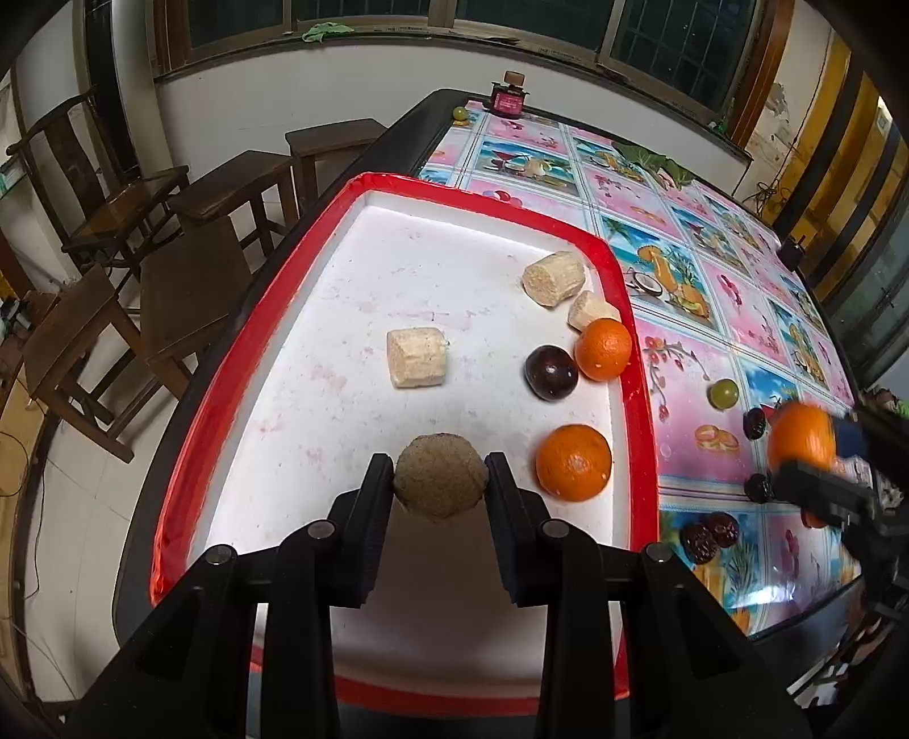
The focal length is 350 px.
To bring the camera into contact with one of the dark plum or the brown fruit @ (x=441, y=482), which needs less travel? the brown fruit
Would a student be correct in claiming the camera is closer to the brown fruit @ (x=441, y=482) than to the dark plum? yes
